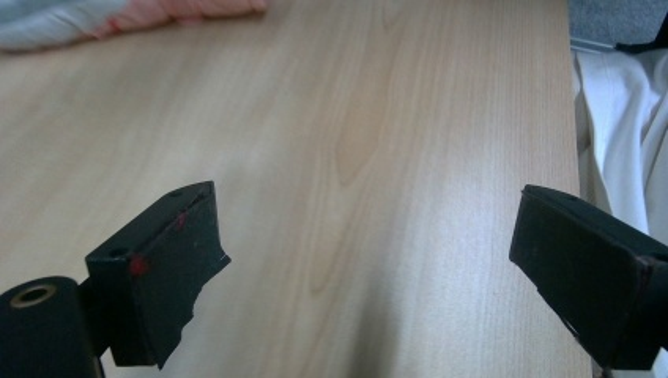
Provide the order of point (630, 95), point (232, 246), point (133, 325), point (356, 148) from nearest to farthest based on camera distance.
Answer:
point (133, 325) < point (232, 246) < point (356, 148) < point (630, 95)

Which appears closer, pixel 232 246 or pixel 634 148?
pixel 232 246

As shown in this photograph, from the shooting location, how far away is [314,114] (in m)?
0.209

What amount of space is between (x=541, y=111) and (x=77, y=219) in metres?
0.273

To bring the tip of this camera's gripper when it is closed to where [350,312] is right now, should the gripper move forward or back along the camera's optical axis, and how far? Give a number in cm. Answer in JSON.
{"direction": "forward", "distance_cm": 4.5}

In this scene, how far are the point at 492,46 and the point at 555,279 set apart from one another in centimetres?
21.0

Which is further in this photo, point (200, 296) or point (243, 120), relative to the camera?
point (243, 120)

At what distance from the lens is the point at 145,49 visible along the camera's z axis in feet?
0.757

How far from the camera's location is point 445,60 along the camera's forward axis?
0.231 metres

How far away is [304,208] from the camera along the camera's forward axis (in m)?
0.181

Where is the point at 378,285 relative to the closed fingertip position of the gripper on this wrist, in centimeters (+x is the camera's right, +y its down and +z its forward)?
(1.2, 3.9, 5.1)

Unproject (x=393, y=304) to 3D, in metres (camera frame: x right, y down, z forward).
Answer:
(0.028, 0.054, 0.160)

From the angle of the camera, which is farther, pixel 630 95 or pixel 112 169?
pixel 630 95

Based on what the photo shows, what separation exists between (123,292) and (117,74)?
0.211m

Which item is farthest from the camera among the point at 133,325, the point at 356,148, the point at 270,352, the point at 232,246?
the point at 356,148

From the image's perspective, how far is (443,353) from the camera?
0.497 ft

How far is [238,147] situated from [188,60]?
8.0 cm

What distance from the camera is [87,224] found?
0.575 feet

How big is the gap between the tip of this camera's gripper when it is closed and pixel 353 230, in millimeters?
64

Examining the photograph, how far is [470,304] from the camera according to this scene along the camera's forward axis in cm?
16.1

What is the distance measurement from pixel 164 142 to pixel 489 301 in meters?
0.194

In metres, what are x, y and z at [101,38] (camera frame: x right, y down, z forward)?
(-0.160, -0.104, 0.234)

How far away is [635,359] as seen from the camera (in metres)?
0.063

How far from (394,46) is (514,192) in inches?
4.95

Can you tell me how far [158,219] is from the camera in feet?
0.238

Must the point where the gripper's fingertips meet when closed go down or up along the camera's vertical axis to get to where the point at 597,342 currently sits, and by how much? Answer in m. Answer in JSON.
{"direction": "down", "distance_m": 0.023}

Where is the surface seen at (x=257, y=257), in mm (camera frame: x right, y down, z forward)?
(-38, 34, 169)
